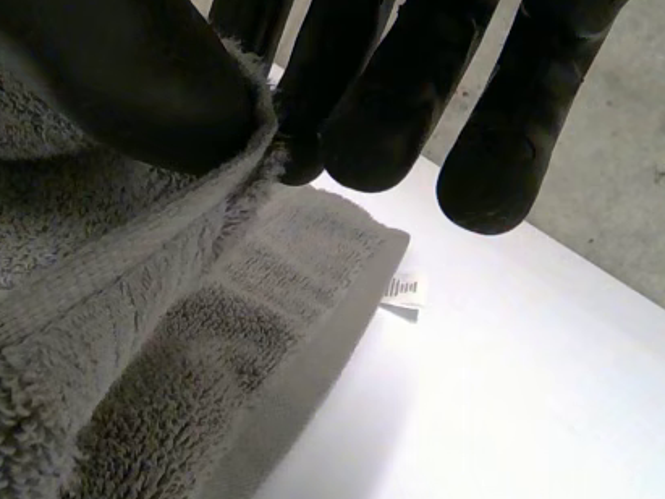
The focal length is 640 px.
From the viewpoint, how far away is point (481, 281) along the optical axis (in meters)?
0.49

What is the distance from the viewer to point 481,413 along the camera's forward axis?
1.157 feet

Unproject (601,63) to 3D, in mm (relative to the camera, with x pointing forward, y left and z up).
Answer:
(615, -253, 175)

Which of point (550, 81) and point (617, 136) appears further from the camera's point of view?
point (617, 136)

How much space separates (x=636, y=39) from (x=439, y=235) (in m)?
0.28

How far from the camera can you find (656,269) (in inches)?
25.50

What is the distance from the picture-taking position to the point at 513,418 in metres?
0.36

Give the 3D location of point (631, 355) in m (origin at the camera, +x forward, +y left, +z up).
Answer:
(0.506, -0.228, -0.081)

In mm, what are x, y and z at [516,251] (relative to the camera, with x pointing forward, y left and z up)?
(579, -162, -2)

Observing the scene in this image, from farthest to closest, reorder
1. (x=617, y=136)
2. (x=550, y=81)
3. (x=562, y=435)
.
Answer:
(x=617, y=136) → (x=562, y=435) → (x=550, y=81)

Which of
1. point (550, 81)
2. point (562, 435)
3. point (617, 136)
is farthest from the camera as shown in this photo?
point (617, 136)

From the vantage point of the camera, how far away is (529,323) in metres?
0.47

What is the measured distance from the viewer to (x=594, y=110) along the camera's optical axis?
629mm

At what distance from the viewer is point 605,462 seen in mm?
373

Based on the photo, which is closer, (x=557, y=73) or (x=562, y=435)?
(x=557, y=73)

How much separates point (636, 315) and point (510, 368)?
9.74 inches

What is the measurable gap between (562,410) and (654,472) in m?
0.06

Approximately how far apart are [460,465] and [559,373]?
0.479 ft

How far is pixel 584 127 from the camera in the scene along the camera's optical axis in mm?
635

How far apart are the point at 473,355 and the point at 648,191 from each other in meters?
0.34

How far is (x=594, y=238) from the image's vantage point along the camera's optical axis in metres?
0.66

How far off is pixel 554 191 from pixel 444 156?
115mm
